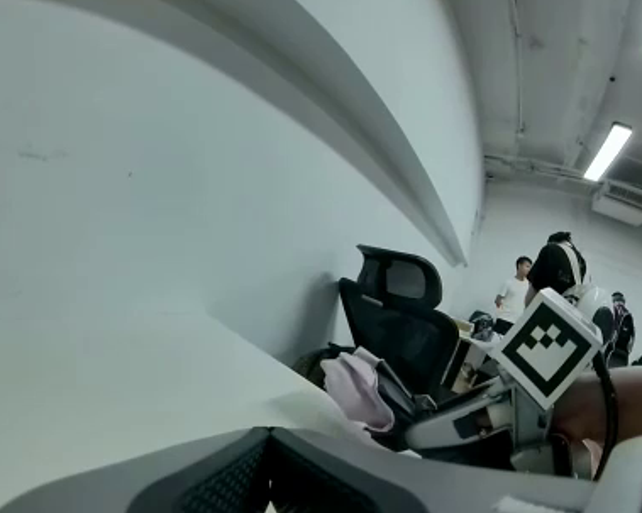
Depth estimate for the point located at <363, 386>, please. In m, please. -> 0.270 metres
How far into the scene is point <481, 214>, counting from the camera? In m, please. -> 4.114 metres
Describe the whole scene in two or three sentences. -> A wide, distorted view shows an indoor room with plain white walls and a pale surface in the foreground. A black mesh office chair with a headrest stands near the wall, with a pink cloth close to it. On the right, a device with a black-and-white square marker is near someone's bare arm or leg, and a few people are in the background under a ceiling light.
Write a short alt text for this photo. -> Wide-angle view of a white-walled room with an office chair, a patterned marker on a device, and people in the background.
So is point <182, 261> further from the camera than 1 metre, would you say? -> nope
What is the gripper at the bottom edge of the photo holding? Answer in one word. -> Nothing
